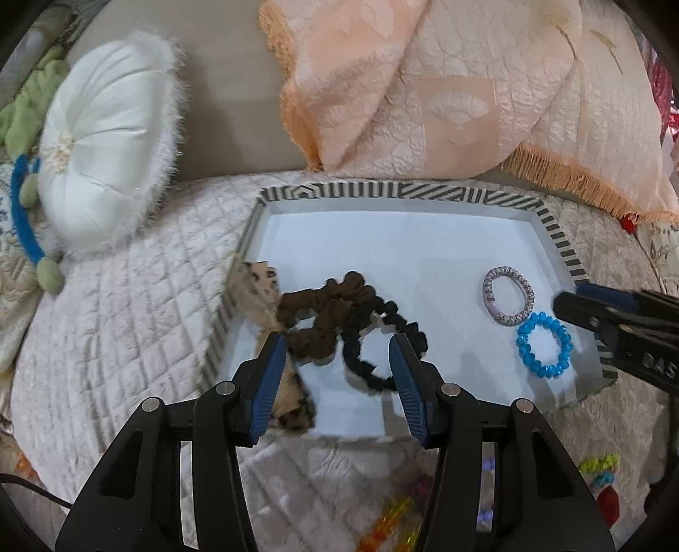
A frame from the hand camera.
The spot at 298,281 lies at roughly 8.9 inches from the camera.
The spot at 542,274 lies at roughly 8.3 inches from the camera.
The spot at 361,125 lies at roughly 10.8 inches from the camera.
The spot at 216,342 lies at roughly 6.5 inches from the camera.
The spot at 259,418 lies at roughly 2.9 inches from the camera.
